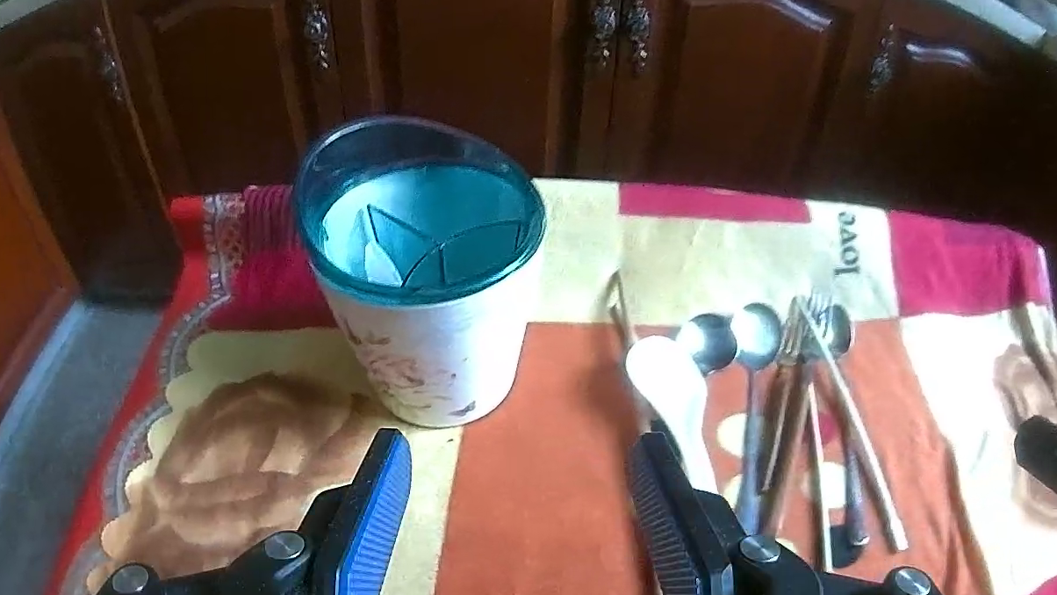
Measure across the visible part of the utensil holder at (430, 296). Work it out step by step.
Real size ≈ 11.4 cm
Edge pixels: (332, 311), (545, 207)
Size in pixels = √((545 - 332)² + (311 - 207)²) = 237 px
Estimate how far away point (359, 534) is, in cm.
8.4
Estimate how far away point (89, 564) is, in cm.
22.5
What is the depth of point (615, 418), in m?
0.316
